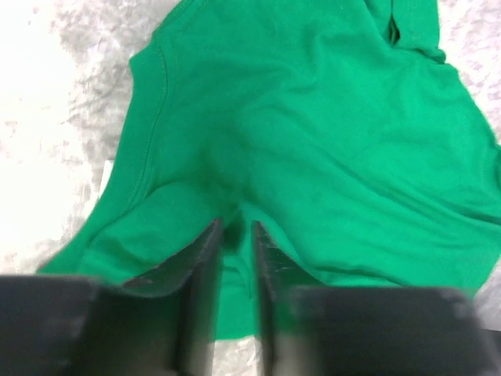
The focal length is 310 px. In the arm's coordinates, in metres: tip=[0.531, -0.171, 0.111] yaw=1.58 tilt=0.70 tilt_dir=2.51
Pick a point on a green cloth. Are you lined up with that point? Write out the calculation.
Green cloth: pixel (317, 119)
Where the gripper would land, going straight down: (187, 176)
Error right in the picture ≈ 0.110 m
Error up in the picture ≈ 0.037 m
Picture right, in the arm's axes = (cos(yaw), sin(yaw)) = (cos(1.58), sin(1.58)) = (-0.009, 1.000)
Picture up, in the arm's axes = (-sin(yaw), cos(yaw)) = (-1.000, -0.009)
Move = error right × picture right + error up × picture up = 0.110 × (-0.009, 1.000) + 0.037 × (-1.000, -0.009) = (-0.038, 0.110) m
Target = tip + move = (0.531, -0.171) + (-0.038, 0.110) = (0.493, -0.061) m
Distance to move = √((-0.038)² + 0.110²) = 0.116 m
Lined up (within 0.02 m)? 0.116 ≥ 0.02, so no
